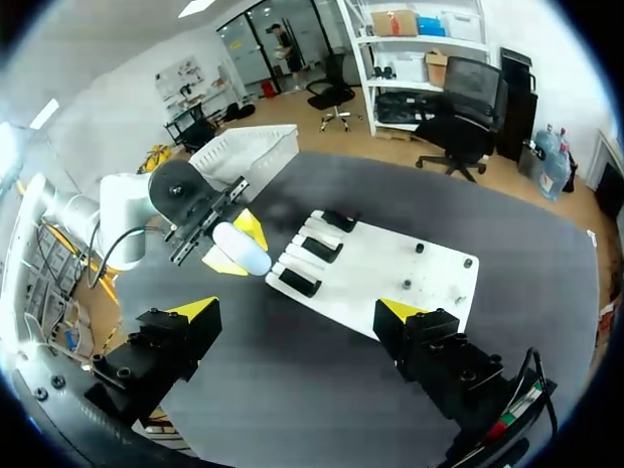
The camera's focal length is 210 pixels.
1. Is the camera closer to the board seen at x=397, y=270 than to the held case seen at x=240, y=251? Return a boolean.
false
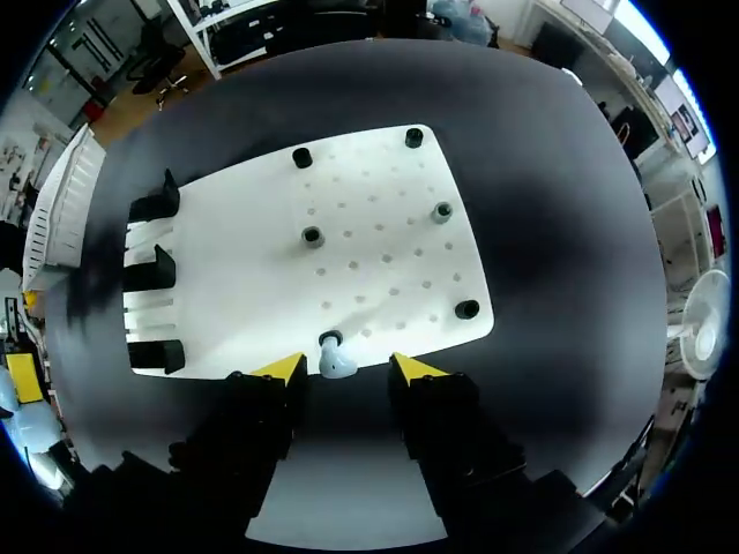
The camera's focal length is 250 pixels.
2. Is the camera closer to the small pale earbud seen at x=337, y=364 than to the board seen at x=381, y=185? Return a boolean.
true
